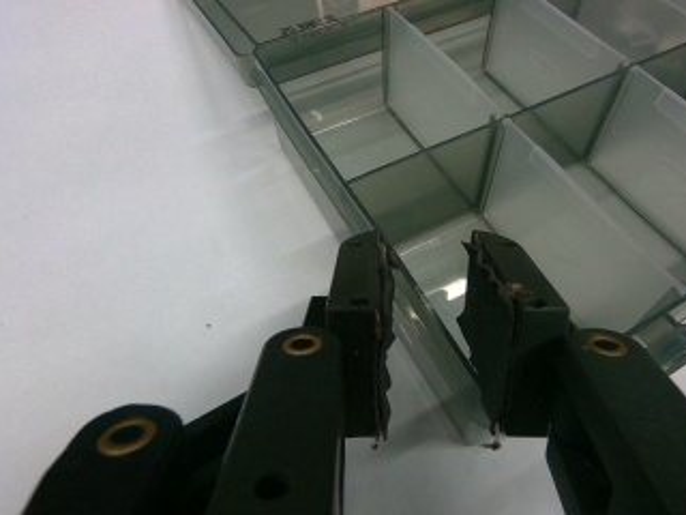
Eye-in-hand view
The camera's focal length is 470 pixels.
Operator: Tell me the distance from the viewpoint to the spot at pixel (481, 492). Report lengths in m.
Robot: 0.113 meters
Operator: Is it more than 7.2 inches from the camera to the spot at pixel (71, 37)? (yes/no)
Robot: yes
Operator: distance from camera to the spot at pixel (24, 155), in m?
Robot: 0.192 meters
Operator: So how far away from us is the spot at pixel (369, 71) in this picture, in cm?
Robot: 17.5 centimeters
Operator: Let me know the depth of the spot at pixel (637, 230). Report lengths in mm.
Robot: 150 millimeters
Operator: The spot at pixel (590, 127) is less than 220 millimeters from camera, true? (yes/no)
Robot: yes
